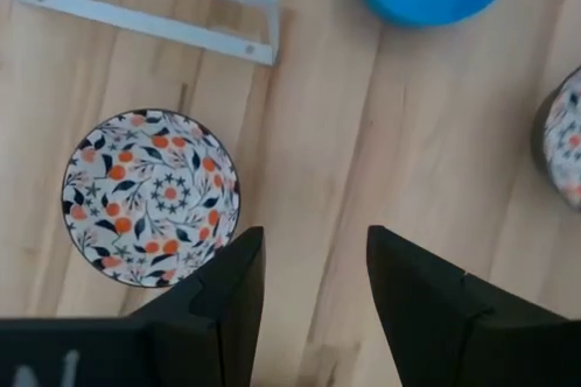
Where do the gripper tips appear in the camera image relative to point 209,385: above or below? Above.
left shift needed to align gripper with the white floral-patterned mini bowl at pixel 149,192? Yes.
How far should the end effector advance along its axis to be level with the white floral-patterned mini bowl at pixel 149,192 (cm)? About 18.1 cm.
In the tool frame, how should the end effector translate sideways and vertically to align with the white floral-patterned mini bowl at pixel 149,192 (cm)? 11.7 cm to the left, then 5.6 cm down.
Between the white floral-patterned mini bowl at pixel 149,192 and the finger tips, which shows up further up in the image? The white floral-patterned mini bowl at pixel 149,192.
